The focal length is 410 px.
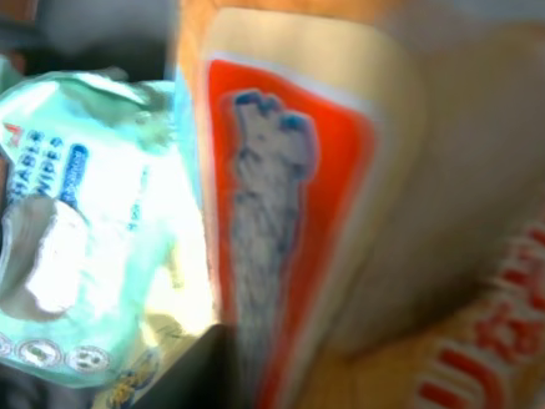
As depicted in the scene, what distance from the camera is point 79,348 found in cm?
13.9

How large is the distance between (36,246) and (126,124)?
0.152ft

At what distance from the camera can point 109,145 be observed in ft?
0.379

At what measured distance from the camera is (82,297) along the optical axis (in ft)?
0.431

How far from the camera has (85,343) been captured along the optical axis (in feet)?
0.455

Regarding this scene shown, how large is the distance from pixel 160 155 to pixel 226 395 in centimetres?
7.0

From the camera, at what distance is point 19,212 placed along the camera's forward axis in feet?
0.396

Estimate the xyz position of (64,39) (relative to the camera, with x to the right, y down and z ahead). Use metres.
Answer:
(-0.066, -0.052, 0.131)

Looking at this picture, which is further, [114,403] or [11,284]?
[114,403]

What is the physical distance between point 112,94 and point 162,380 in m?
0.083

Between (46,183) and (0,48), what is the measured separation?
4.2 centimetres

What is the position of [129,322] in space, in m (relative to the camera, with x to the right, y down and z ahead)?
(-0.048, 0.039, 0.138)

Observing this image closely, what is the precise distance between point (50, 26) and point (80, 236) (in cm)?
6.6

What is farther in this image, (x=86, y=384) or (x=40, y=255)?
(x=86, y=384)

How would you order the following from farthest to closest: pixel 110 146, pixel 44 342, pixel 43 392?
1. pixel 43 392
2. pixel 44 342
3. pixel 110 146

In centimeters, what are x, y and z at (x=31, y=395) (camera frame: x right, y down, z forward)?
(-11.2, 9.0, 19.5)

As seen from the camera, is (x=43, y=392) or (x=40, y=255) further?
(x=43, y=392)

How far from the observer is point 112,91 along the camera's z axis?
4.68 inches

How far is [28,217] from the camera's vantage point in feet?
0.397

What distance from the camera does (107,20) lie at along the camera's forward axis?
5.11 inches

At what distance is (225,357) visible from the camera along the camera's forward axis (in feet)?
0.249

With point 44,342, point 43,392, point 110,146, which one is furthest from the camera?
point 43,392
